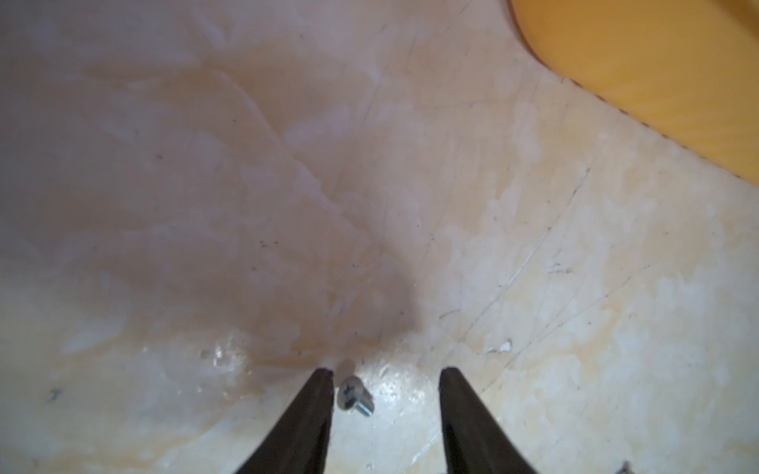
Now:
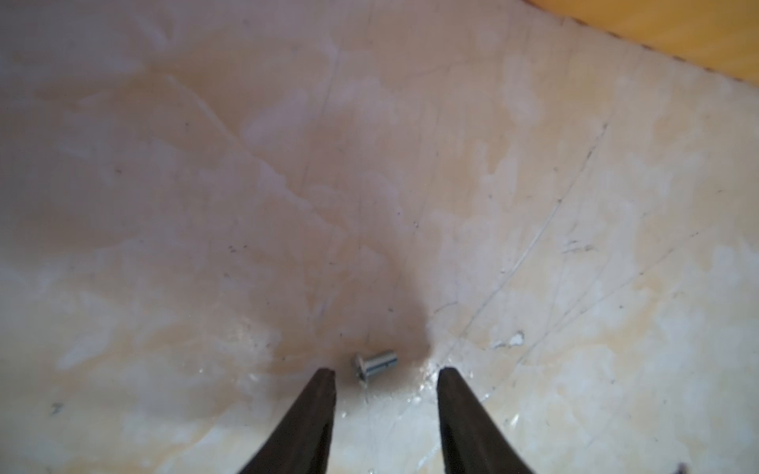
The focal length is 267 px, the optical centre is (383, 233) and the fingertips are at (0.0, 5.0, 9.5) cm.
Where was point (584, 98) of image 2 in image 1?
[574, 145]
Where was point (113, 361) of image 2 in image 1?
[124, 347]
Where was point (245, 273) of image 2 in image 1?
[272, 269]
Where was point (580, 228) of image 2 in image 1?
[563, 253]
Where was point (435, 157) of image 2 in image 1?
[453, 179]
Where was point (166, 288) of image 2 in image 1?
[192, 276]
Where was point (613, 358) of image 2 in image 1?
[580, 367]
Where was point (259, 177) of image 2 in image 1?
[296, 179]
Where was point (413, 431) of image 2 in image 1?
[410, 427]
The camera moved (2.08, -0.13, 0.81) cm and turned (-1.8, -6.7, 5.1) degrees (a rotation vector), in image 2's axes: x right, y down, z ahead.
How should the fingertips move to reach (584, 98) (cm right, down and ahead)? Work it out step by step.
Match in image 1: (574, 145)
Lens distortion: small
Without the rotation = (574, 145) rotated by (1.8, 6.7, -5.1) degrees = (618, 106)
Disparity in x = 618 - 584 = 34 px
Pixels from centre = 618 - 383 = 235 px
Depth = (focal length × move right - pixels from centre × move ahead) / disparity = (267 × 2.08 - 235 × 0.81) / 34 = (555.36 - 190.35) / 34 = 365.01 / 34 = 10.7 cm
Right of the camera ≈ 8.1 cm
Down from the camera ≈ -5.1 cm
Offset = (right, down, depth) - fingertips = (8.1, -5.1, 10.7) - (0.0, 5.0, 9.5) = (8.1, -10.1, 1.2) cm
Between the fingers? no
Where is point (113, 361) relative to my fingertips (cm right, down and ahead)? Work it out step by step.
Match in image 1: (124, 347)
Lens distortion: small
Without the rotation = (124, 347) rotated by (1.8, 6.7, -5.1) degrees = (191, 346)
Disparity in x = 191 - 113 = 78 px
Pixels from centre = 191 - 383 = -192 px
Depth = (focal length × move right - pixels from centre × move ahead) / disparity = (267 × 2.08 - (-192) × 0.81) / 78 = (555.36 - (-155.52)) / 78 = 710.88 / 78 = 9.1 cm
Right of the camera ≈ -9.3 cm
Down from the camera ≈ 4.1 cm
Offset = (right, down, depth) - fingertips = (-9.3, 4.1, 9.1) - (0.0, 5.0, 9.5) = (-9.3, -0.9, -0.4) cm
Between the fingers? no
